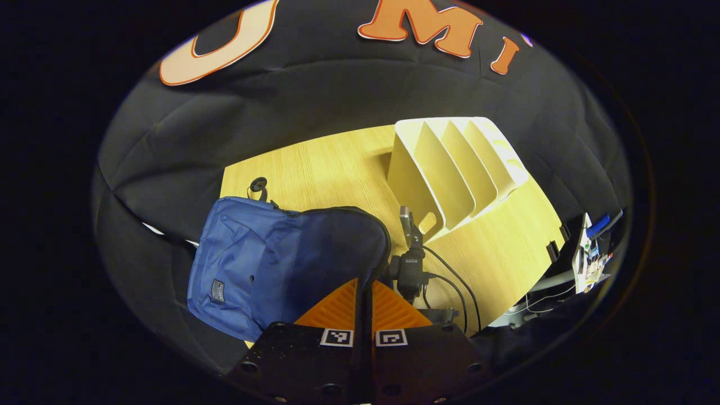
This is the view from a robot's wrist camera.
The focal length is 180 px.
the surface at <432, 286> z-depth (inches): 13.6
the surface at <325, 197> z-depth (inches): 18.2
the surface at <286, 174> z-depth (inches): 19.7
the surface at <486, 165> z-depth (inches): 15.2
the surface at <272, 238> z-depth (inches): 11.2
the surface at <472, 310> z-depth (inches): 12.3
